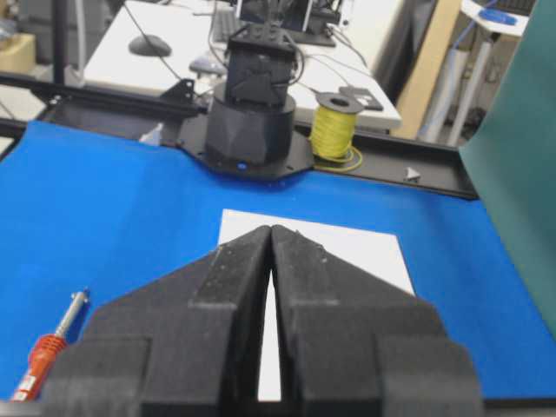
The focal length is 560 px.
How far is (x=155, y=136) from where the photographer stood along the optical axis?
2.699 ft

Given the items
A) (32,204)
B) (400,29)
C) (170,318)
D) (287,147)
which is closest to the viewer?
(170,318)

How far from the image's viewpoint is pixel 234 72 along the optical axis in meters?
0.689

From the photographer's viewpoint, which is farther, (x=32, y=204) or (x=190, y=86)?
(x=190, y=86)

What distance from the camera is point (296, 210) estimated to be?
2.376 feet

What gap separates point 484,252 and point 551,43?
26.2 cm

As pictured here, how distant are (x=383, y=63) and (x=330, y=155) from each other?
3.799 ft

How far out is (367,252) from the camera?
0.667 m

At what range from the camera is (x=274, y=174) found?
753mm

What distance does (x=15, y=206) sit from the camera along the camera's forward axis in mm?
637

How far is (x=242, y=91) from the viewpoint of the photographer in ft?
2.319

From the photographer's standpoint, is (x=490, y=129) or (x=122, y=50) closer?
(x=490, y=129)

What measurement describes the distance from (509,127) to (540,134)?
0.281 feet

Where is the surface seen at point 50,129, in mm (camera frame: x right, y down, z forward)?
(-322, -126, 812)

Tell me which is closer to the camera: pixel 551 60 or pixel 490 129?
pixel 551 60

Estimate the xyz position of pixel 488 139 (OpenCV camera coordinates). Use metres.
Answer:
(0.310, -0.112, 0.818)

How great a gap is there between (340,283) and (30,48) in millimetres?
3193

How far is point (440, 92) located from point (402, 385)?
8.306 ft

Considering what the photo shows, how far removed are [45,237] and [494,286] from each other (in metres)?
0.508

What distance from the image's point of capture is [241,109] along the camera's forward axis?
0.712m

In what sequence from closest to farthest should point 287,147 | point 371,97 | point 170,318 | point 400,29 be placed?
point 170,318 < point 287,147 < point 371,97 < point 400,29

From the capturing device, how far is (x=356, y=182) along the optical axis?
823mm

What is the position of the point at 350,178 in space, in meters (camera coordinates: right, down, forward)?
(0.112, -0.056, 0.831)
